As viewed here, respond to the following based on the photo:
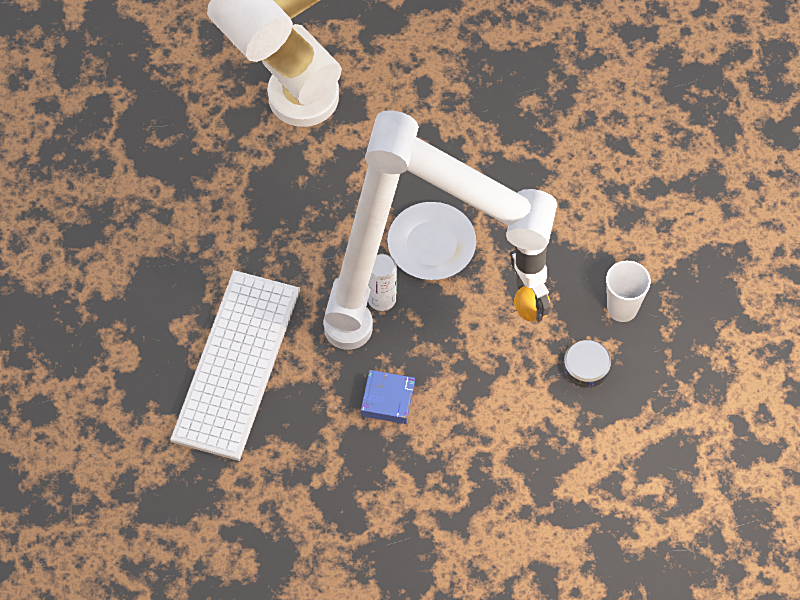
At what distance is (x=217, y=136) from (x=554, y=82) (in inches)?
26.24

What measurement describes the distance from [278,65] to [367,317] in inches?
19.43

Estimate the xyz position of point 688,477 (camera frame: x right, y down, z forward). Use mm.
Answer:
(514, 316, 3801)

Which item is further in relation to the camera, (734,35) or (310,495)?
(734,35)

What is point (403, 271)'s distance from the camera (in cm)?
398.6

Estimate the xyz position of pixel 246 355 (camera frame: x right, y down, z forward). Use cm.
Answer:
(-28.0, 10.1, 388.7)

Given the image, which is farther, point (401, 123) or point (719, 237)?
point (719, 237)

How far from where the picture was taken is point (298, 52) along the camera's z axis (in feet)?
12.902

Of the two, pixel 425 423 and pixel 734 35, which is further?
pixel 734 35

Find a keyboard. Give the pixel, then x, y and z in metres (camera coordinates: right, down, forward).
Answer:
(235,365), at (-0.299, 0.119, 3.878)

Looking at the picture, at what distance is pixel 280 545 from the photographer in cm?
373.9

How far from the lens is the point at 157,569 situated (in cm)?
371.8

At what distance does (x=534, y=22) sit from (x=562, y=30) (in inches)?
2.29

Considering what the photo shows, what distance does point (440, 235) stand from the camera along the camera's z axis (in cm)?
401.7

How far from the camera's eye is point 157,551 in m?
3.733

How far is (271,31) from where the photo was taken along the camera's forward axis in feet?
12.357

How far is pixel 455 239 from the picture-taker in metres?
4.013

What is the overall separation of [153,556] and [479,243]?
85.2cm
